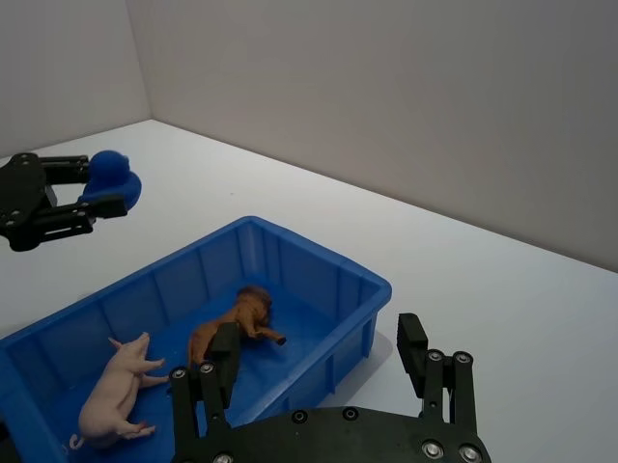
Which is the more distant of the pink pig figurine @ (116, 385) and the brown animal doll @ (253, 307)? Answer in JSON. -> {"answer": "brown animal doll"}
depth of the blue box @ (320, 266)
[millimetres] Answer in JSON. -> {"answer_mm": 351}
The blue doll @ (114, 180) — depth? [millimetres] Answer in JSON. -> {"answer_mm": 299}
